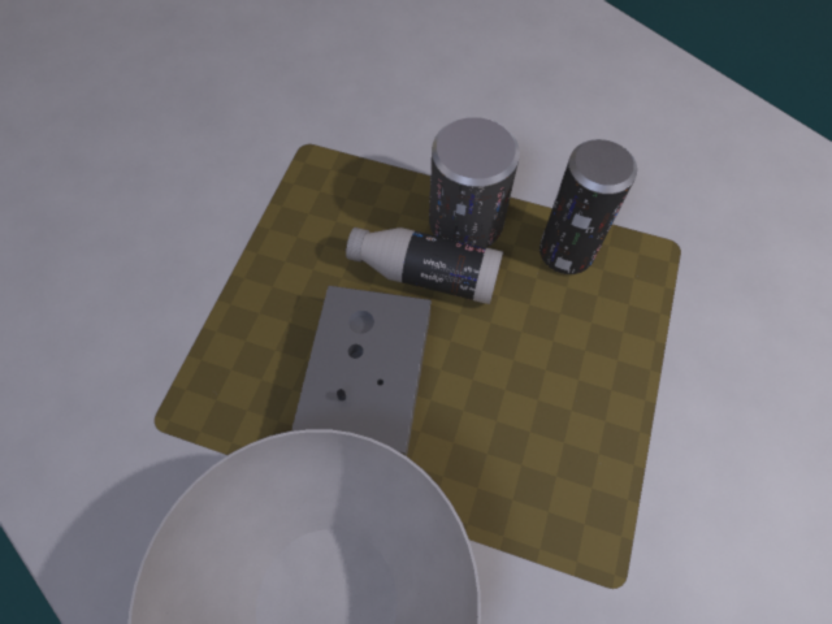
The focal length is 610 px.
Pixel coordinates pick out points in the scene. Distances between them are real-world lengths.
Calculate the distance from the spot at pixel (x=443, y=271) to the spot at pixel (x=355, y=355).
11cm
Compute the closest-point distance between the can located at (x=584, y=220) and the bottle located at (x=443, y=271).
4cm
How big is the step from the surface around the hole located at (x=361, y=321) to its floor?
1cm
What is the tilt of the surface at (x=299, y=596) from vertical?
90 deg
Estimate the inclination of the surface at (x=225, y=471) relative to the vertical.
11 deg
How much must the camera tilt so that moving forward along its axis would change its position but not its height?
64 deg
